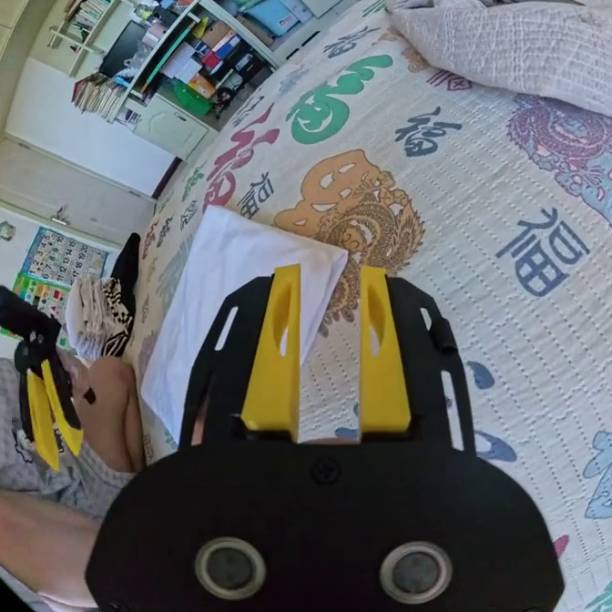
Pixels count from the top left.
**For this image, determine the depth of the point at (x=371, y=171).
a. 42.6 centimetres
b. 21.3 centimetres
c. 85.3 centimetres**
b.

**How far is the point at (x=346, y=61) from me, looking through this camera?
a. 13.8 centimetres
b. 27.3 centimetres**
b.

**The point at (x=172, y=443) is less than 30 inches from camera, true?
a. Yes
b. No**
a.

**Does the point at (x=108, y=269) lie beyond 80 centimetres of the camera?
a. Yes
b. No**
a.

